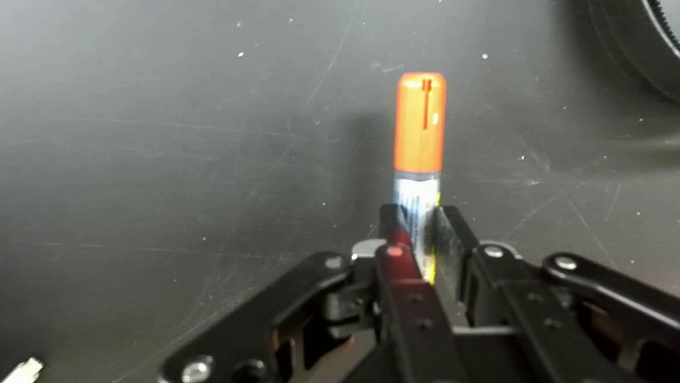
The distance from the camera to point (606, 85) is 23.2 centimeters.
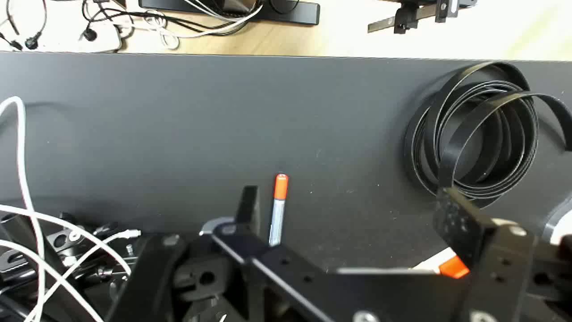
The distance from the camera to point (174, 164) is 48.2 centimeters.
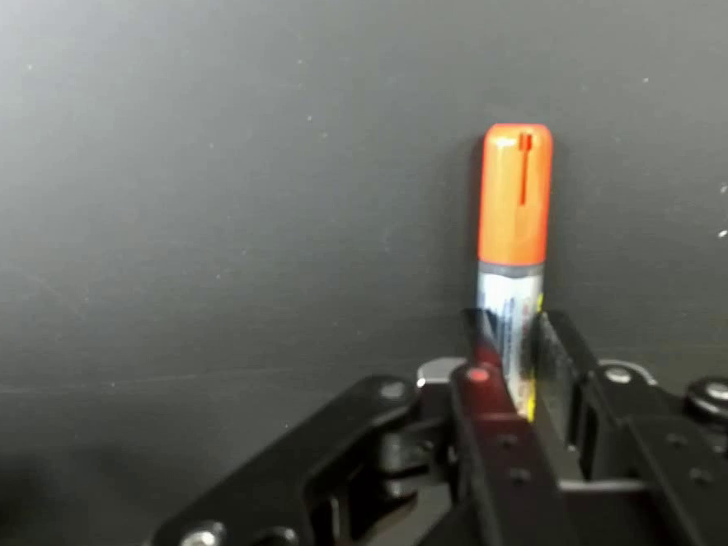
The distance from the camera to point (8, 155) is 17.5 centimeters.
